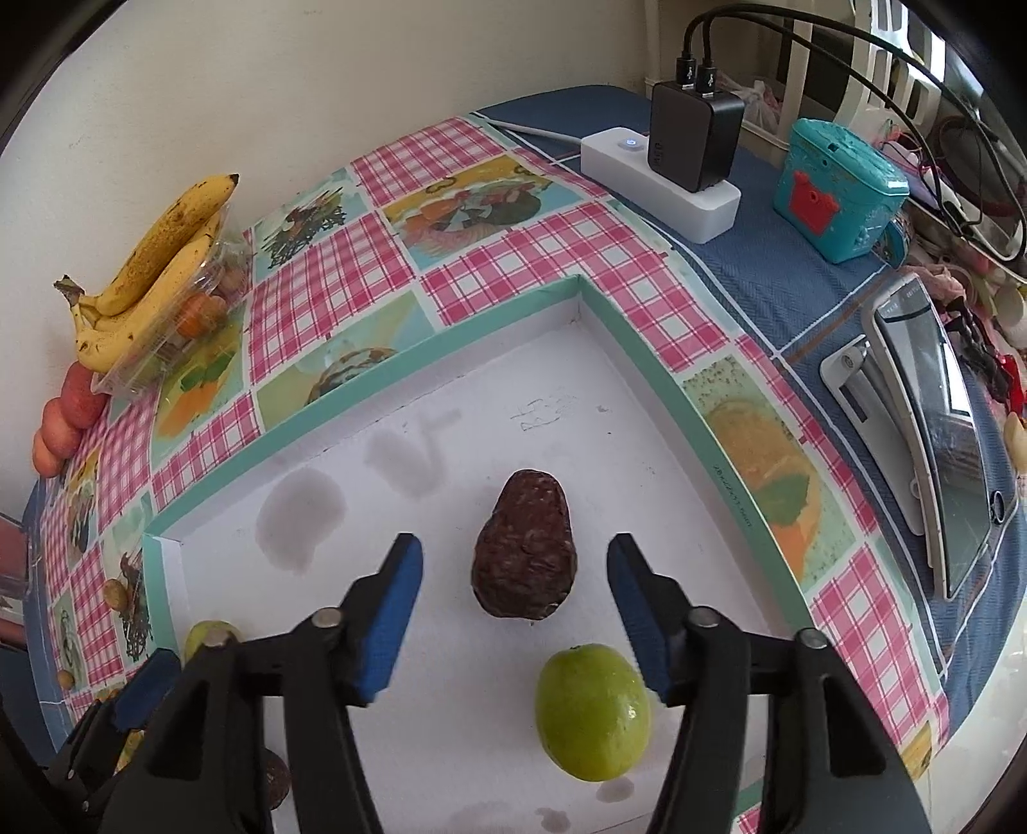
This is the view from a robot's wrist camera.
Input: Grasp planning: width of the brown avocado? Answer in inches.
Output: 1.4 in
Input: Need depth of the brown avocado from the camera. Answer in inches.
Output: 4.9 in
